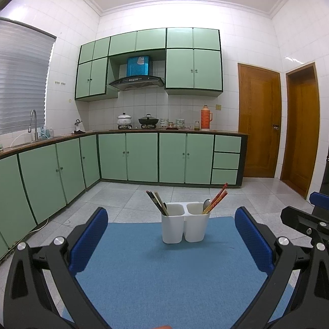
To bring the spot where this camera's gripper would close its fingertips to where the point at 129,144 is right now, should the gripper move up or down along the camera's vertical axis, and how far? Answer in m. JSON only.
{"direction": "up", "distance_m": 0.318}

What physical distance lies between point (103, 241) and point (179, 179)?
1.734 metres

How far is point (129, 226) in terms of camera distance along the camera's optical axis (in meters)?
0.557

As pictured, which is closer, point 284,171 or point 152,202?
point 152,202

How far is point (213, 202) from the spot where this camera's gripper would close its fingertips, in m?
0.336

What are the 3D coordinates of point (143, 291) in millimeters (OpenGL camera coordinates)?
(-58, -312, -286)

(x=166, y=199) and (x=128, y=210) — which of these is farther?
(x=166, y=199)

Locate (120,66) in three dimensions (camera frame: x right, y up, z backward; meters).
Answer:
(-0.796, 1.749, -2.317)

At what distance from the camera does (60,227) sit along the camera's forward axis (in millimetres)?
1149

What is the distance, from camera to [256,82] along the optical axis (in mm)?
2067

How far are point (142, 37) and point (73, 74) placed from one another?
1.268 m

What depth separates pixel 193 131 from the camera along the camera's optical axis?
1.944 metres

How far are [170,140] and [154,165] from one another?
40.2 cm

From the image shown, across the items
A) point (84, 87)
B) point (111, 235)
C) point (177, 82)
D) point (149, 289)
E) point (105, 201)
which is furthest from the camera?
point (84, 87)

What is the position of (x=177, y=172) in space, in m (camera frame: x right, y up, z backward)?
(0.178, -0.112, -2.122)

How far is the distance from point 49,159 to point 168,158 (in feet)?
4.821

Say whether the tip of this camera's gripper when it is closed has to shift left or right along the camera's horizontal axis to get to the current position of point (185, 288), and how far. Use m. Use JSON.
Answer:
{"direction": "right", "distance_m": 0.045}

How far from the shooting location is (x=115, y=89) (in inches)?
91.66

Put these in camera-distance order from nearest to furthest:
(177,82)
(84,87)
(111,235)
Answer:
(111,235) < (177,82) < (84,87)

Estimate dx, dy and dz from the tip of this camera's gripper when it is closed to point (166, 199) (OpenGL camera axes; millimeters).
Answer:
(12, -380, -1678)

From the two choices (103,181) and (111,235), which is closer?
(111,235)

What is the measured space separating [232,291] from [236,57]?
2.979 metres

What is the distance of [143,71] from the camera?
2045 mm

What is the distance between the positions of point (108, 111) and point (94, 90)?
1.793 ft

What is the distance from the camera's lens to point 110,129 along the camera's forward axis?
2554 millimetres

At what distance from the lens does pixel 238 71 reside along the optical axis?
2.074 metres

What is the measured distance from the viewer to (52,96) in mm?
1644
